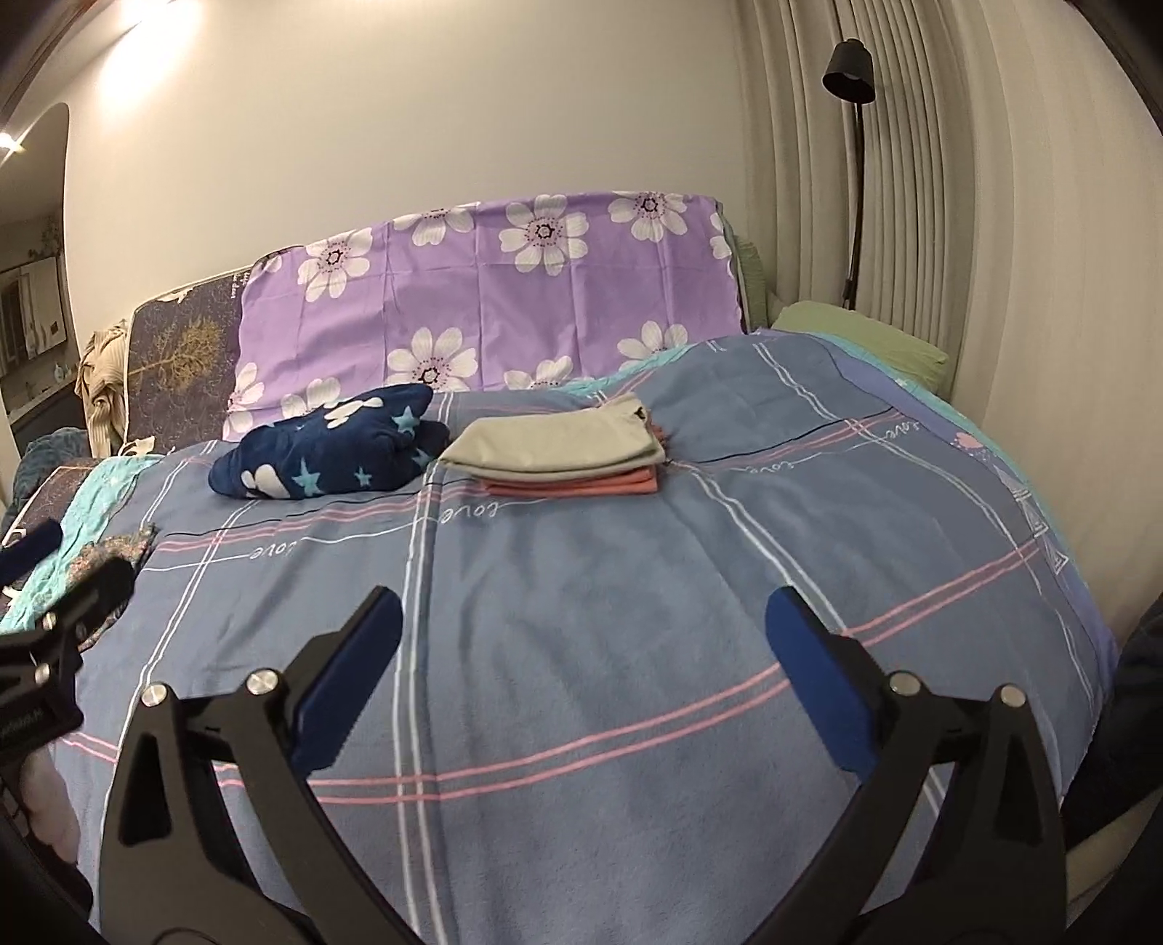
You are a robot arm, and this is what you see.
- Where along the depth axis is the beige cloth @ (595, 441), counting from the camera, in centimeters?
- Around 47.4 centimeters.
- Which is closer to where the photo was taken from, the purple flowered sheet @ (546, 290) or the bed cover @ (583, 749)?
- The bed cover is in front.
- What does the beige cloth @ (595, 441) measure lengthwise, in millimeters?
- around 218 millimeters
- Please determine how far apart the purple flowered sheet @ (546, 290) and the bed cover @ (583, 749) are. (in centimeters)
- ~106.8 centimeters
